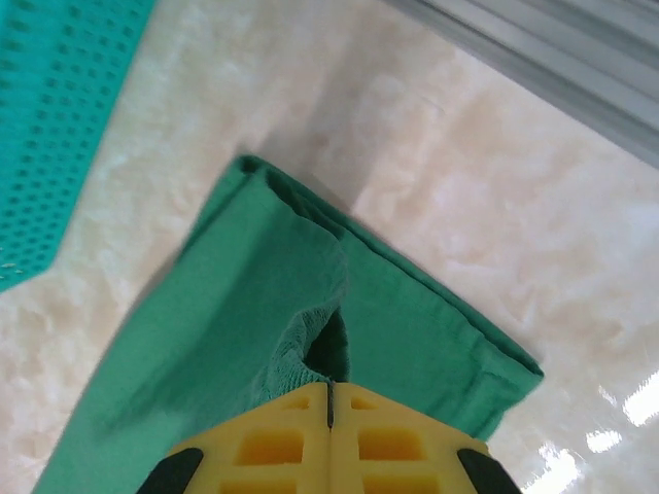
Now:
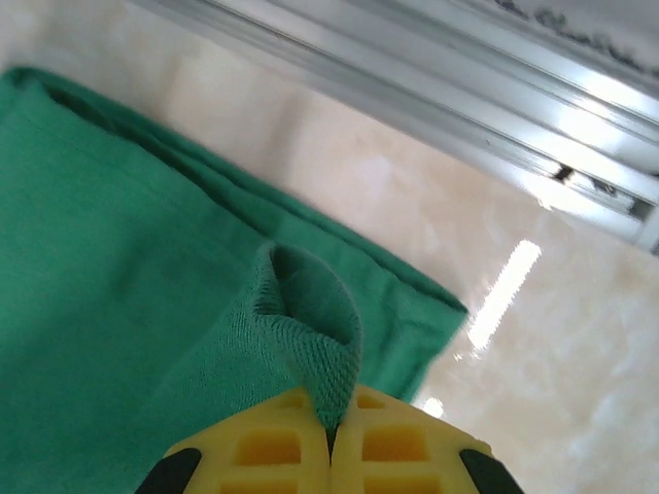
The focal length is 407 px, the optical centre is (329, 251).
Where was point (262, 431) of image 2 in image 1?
on the gripper
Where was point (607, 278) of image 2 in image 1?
out of view
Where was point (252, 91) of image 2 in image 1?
[544, 130]
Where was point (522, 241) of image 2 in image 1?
out of view
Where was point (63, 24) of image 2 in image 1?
[400, 59]
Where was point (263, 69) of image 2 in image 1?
[559, 114]
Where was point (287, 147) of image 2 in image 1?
[563, 182]
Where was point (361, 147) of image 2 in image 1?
[637, 194]
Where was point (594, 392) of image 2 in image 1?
out of view
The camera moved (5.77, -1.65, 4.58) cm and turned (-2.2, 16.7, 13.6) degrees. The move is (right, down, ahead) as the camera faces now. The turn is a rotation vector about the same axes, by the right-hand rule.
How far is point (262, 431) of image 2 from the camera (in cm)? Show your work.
Match in image 1: it moves with the camera, so can't triangulate
Depth by eye ≈ 7.0 cm
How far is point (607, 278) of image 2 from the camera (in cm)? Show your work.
Match in image 1: out of view, so can't triangulate
Depth by eye ≈ 16.8 cm
